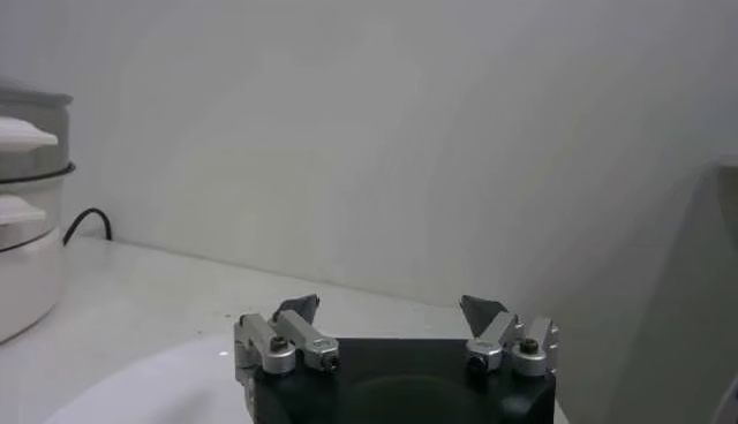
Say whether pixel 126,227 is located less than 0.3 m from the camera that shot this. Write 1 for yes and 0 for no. 0
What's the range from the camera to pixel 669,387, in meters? The camera is 0.608 m from pixel 669,387.
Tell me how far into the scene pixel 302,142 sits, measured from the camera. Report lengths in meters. Roughly 0.581 m.
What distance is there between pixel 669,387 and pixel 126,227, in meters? Estimated: 0.928 m.
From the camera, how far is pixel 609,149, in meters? Somewhere near 0.546 m.
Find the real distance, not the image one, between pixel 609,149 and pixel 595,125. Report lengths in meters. Best guess: 0.041 m.
